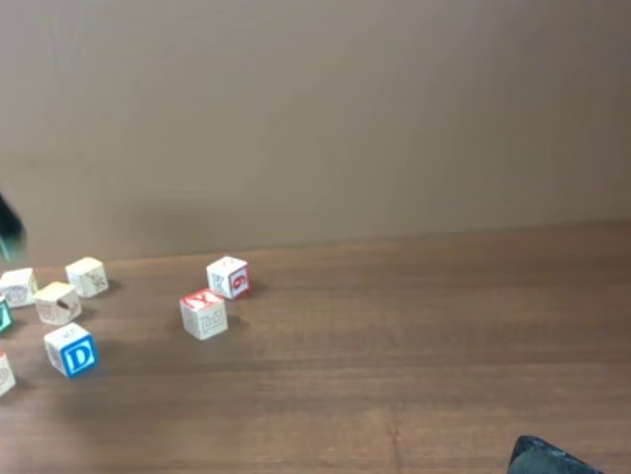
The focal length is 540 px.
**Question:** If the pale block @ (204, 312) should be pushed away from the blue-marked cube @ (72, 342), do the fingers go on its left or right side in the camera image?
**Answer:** left

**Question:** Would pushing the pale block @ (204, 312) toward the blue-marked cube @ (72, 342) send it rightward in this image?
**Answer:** no

